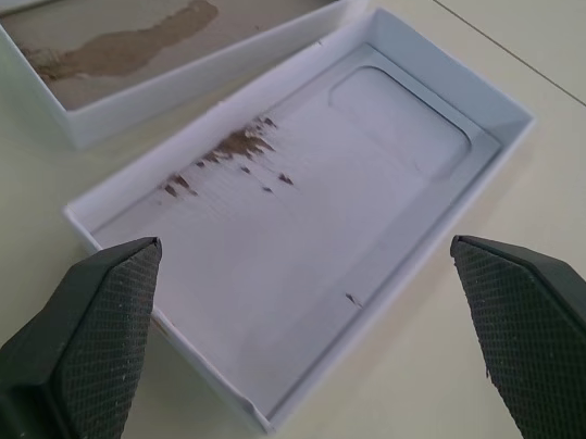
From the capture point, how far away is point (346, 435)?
156 millimetres

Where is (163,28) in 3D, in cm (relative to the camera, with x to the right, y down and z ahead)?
(-7.4, -10.9, 24.0)

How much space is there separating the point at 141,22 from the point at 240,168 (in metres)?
0.11

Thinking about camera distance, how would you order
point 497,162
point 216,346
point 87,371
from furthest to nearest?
point 497,162
point 216,346
point 87,371

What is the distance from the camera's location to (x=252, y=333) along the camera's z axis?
170 mm

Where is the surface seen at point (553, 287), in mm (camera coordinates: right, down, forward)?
(42, 11, 71)

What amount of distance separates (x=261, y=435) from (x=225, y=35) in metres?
0.21

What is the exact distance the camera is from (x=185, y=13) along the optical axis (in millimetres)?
250

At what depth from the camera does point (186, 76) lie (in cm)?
20.6

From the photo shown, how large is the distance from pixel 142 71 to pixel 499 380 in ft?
0.70

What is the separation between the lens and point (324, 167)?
21.7 cm

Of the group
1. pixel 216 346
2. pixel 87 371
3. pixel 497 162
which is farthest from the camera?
pixel 497 162

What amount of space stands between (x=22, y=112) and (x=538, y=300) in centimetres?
22.1

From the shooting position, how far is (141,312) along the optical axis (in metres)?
0.09

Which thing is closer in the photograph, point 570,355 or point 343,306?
point 570,355

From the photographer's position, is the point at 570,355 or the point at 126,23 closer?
the point at 570,355

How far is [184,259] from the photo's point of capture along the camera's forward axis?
18.1 cm

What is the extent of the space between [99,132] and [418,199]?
0.16 m

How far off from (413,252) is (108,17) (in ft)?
0.68

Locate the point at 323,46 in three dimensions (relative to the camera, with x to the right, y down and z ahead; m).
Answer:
(0.016, -0.093, 0.229)

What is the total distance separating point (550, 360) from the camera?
70 millimetres

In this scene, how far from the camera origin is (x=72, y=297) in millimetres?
66
